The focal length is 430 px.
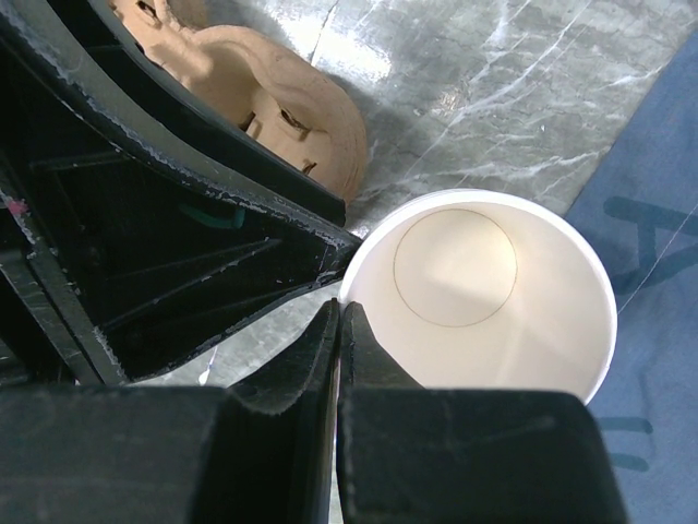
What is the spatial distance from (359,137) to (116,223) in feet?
0.410

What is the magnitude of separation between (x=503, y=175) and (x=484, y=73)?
0.054 metres

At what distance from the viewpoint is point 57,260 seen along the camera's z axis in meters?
0.081

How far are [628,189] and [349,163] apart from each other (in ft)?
0.463

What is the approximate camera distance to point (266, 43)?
188 mm

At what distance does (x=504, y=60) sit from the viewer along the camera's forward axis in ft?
0.725

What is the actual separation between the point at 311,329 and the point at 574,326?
94 mm

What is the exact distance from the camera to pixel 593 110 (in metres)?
0.214

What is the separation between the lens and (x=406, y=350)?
175mm

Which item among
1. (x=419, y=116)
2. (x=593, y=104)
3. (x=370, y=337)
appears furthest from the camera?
(x=419, y=116)

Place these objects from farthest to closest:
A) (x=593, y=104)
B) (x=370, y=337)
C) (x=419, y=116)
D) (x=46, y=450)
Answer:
(x=419, y=116)
(x=593, y=104)
(x=370, y=337)
(x=46, y=450)

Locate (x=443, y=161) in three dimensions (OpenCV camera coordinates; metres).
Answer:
(0.049, -0.056, 0.242)

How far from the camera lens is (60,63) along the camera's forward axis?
65 millimetres

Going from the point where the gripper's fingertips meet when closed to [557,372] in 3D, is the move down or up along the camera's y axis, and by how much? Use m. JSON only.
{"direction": "down", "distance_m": 0.022}

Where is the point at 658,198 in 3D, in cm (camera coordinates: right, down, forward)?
(14.8, -3.0, 20.9)

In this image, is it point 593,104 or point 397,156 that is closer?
point 593,104

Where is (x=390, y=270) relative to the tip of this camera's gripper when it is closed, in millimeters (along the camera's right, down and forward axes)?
(19, -14, 31)

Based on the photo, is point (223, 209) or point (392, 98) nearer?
point (223, 209)

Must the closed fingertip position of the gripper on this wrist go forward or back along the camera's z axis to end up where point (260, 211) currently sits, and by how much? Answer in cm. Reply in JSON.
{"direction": "back", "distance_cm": 4.0}

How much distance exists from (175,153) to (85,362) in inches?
2.12

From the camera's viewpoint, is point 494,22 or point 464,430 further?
point 494,22

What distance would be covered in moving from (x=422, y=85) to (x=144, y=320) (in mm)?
189

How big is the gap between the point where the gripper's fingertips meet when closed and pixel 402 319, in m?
0.043

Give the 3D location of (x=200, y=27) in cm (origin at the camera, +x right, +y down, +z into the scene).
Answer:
(-8.1, -11.9, 21.9)

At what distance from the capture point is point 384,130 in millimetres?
248

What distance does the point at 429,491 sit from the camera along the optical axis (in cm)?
2.9

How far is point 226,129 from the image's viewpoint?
126 mm
